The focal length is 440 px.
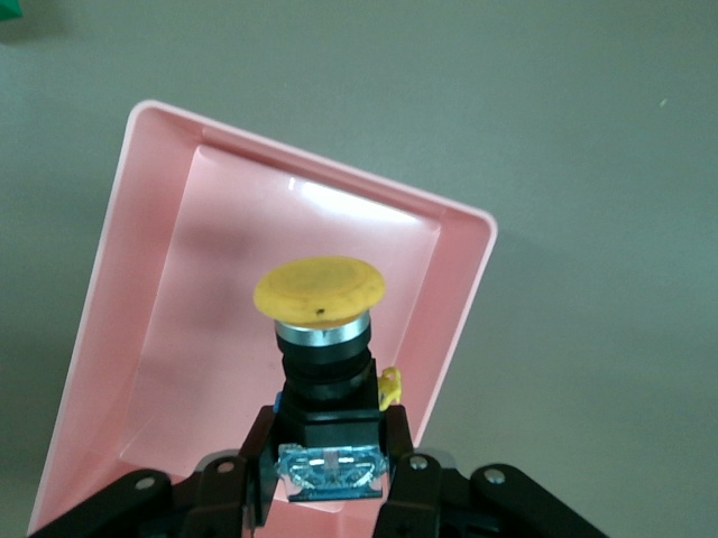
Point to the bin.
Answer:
(337,185)

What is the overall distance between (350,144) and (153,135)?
15.3 centimetres

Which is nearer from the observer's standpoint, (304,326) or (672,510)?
(304,326)

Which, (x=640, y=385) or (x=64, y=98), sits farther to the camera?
(x=640, y=385)

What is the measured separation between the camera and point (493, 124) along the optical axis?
1.219ft

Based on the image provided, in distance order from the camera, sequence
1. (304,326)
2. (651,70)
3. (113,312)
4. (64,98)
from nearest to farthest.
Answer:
(304,326)
(113,312)
(64,98)
(651,70)

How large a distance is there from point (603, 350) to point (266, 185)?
0.347 m

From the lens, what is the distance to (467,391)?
1.342ft

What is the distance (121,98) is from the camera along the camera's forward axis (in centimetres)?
34.8

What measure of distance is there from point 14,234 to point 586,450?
0.559 metres

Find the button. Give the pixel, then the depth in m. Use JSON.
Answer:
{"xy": [322, 295], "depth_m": 0.128}

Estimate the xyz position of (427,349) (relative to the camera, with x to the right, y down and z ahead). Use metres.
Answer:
(0.051, 0.061, 0.336)

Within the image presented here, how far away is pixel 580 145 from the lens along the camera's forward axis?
0.379 metres

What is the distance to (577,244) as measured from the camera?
1.290 feet

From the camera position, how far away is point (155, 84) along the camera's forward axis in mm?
349

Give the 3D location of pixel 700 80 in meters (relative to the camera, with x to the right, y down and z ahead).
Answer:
(0.297, -0.167, 0.377)

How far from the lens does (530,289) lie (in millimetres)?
397

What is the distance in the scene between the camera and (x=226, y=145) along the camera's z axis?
0.335 meters

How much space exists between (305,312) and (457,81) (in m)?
0.310
